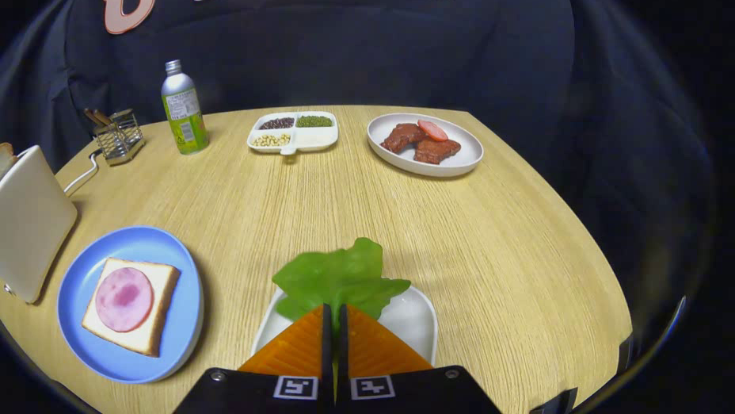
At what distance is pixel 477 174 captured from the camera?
1.332 ft

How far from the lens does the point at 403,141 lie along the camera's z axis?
1.371 ft

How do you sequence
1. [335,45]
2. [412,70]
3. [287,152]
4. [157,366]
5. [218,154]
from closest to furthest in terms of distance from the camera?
[157,366] → [287,152] → [218,154] → [335,45] → [412,70]

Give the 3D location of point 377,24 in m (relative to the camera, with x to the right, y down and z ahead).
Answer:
(0.044, -0.523, 0.500)

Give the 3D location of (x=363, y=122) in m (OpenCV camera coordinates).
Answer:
(-0.006, -0.208, 0.533)

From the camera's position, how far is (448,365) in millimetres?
174

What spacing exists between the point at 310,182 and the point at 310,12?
52.2cm

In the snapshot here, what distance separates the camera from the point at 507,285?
0.240 m

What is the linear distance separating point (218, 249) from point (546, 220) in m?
0.444

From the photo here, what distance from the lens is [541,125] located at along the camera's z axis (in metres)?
0.658

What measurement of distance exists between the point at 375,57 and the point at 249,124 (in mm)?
381

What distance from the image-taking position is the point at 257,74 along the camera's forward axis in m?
0.564

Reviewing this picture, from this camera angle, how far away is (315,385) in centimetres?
6.2

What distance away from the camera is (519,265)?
0.858 ft

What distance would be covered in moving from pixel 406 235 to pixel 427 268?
0.053 m

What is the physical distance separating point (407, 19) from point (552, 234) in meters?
0.635

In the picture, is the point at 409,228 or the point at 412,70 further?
the point at 412,70

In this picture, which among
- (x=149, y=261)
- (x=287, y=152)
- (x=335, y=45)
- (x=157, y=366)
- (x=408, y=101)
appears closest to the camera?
(x=157, y=366)

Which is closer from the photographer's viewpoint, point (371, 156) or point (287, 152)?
point (287, 152)

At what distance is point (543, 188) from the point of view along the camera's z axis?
0.394m

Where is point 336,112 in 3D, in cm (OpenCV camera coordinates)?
(-6.9, -25.8, 57.5)

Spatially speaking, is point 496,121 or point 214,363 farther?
point 496,121

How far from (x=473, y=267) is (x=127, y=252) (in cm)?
38.8
